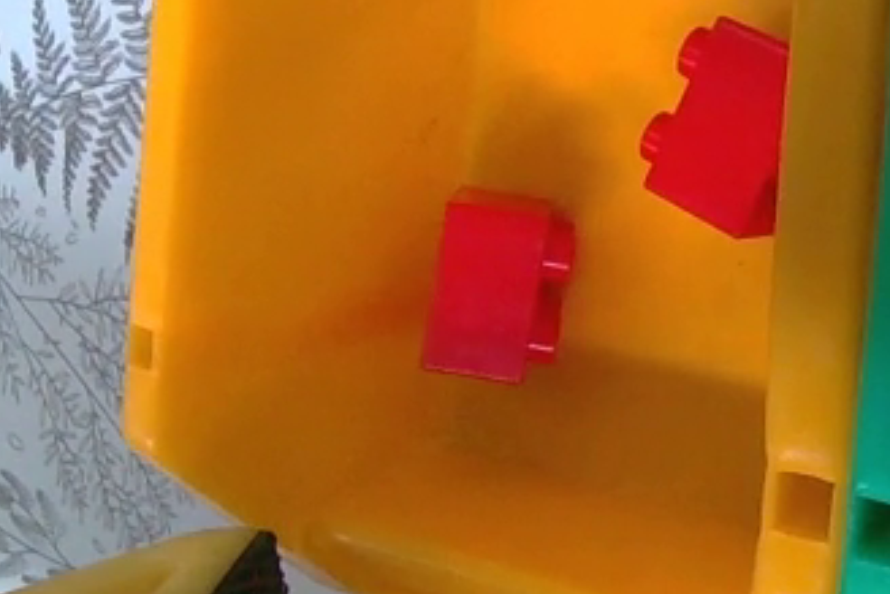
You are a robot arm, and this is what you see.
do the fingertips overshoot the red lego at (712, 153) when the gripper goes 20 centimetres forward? Yep
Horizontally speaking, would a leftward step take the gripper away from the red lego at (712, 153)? Yep
